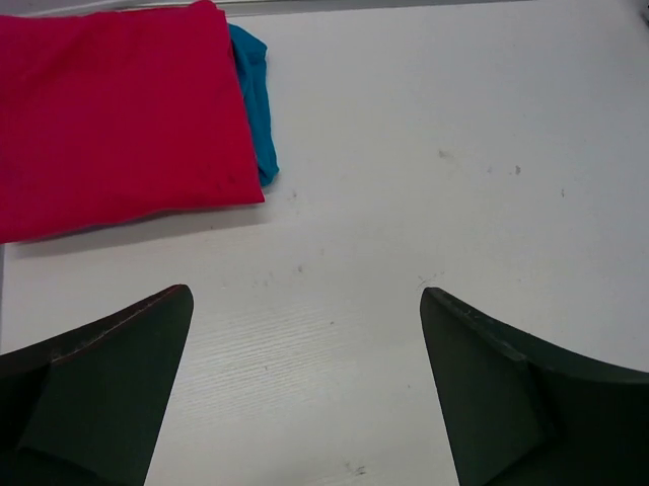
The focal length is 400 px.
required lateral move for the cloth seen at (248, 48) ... Left
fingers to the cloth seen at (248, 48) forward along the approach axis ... 39.1cm
